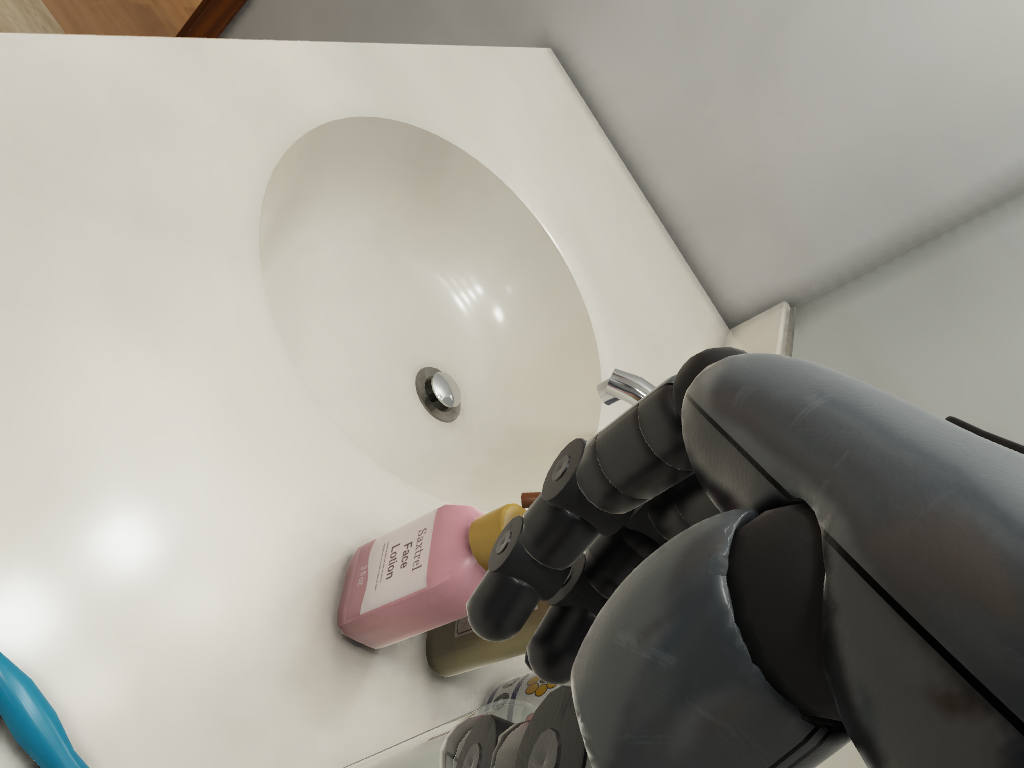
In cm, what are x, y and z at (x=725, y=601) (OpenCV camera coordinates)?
(2.4, 2.5, 8.2)

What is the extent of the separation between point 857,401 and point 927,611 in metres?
0.04

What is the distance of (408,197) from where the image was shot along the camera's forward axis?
2.474 feet

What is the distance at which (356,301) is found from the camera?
27.21 inches

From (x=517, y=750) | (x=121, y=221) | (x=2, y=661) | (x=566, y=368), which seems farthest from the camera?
(x=566, y=368)

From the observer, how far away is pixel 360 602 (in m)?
0.36

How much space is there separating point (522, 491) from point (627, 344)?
283mm

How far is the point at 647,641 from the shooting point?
3.44 inches

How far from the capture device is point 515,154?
0.84 m

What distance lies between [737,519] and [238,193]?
1.446 feet

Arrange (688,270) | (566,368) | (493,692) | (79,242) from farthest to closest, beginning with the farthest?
1. (688,270)
2. (566,368)
3. (493,692)
4. (79,242)

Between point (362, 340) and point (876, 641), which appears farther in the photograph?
point (362, 340)

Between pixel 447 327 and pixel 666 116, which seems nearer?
pixel 447 327

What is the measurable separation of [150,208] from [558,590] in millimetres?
340

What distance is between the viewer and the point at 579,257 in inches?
33.31

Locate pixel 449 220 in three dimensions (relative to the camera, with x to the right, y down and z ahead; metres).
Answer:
(-0.069, -0.180, 0.795)

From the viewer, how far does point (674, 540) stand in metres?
0.09

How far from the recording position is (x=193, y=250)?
409 mm

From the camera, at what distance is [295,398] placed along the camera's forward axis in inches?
16.46

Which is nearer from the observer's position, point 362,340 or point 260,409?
point 260,409

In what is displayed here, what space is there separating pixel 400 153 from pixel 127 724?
55.9cm

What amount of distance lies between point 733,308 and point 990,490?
1183 millimetres

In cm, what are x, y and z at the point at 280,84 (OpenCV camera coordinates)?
(-17.4, -22.5, 54.4)
